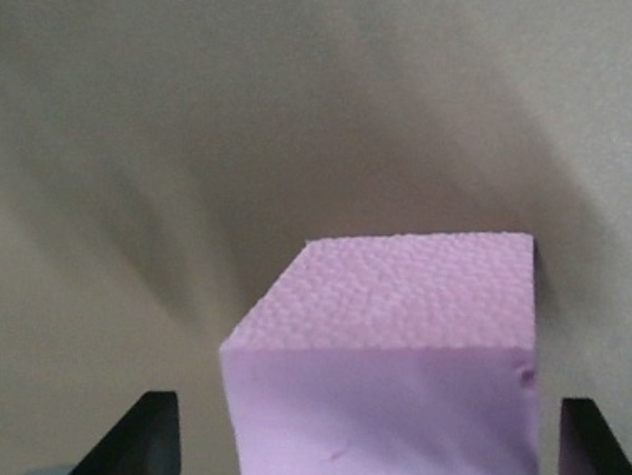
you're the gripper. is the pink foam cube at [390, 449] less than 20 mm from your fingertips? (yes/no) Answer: no
